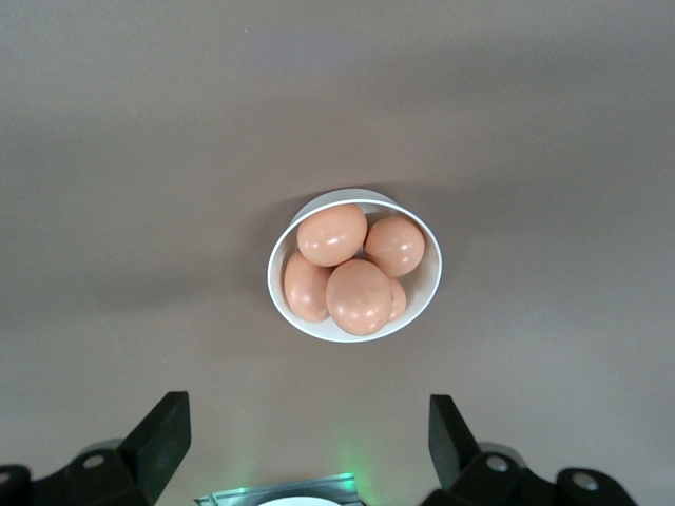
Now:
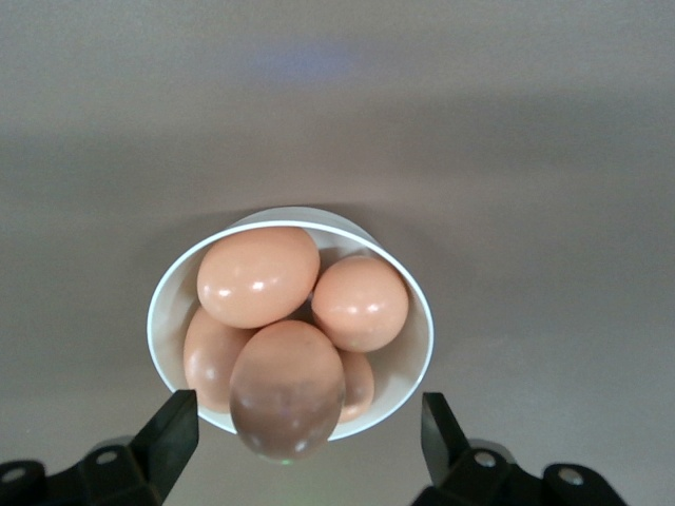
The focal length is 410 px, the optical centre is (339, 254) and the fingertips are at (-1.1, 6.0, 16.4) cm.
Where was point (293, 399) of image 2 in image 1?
[367, 301]
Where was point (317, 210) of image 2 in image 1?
[361, 189]
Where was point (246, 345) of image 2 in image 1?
[330, 276]
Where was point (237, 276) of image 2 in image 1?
[321, 237]
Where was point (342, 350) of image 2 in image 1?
[387, 274]
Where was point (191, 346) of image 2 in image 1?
[290, 281]
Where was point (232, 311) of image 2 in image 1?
[321, 258]
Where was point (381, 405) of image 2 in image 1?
[410, 311]
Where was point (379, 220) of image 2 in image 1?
[400, 191]
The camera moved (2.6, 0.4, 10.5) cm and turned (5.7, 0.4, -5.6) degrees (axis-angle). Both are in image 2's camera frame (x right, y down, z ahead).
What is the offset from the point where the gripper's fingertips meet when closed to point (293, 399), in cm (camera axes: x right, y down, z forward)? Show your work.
Match in image 1: (367, 301)
Lens distortion: small
Without the rotation = (367, 301) rotated by (-5.7, -0.4, 5.6) degrees = (358, 345)
Shift in x = 358 − 293 = 65 px
Pixels from centre = 358 − 339 = 19 px
Depth = (focal length × move right − pixels from centre × move ahead) ÷ shift = (410 × 2.6 − 19 × 10.5) ÷ 65 = (1066 − 199.5) ÷ 65 = 866.5 ÷ 65 = 13.3 cm
Right of the camera = (x − centre x) × depth ÷ focal length = (293 − 339) × 13.3 ÷ 410 = -1.5 cm
Down from the camera = (y − centre y) × depth ÷ focal length = (399 − 254) × 13.3 ÷ 410 = 4.7 cm
Offset = (right, down, depth) − fingertips = (-1.5, 4.7, 13.3) − (-1.1, 6.0, 16.4) = (-0.4, -1.3, -3.1) cm
Would closing now pinch that exact spot? maybe
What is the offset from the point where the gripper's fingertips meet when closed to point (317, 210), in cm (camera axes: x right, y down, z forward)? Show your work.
Match in image 1: (361, 189)
Lens distortion: small
Without the rotation = (361, 189) rotated by (-5.7, -0.4, 5.6) degrees = (362, 233)
Shift in x = 362 − 317 = 45 px
Pixels from centre = 362 − 339 = 23 px
Depth = (focal length × move right − pixels from centre × move ahead) ÷ shift = (410 × 2.6 − 23 × 10.5) ÷ 45 = (1066 − 241.5) ÷ 45 = 824.5 ÷ 45 = 18.3 cm
Right of the camera = (x − centre x) × depth ÷ focal length = (317 − 339) × 18.3 ÷ 410 = -1.0 cm
Down from the camera = (y − centre y) × depth ÷ focal length = (210 − 254) × 18.3 ÷ 410 = -2.0 cm
Offset = (right, down, depth) − fingertips = (-1.0, -2.0, 18.3) − (-1.1, 6.0, 16.4) = (0.1, -8.0, 1.9) cm
Would closing now pinch that exact spot? no
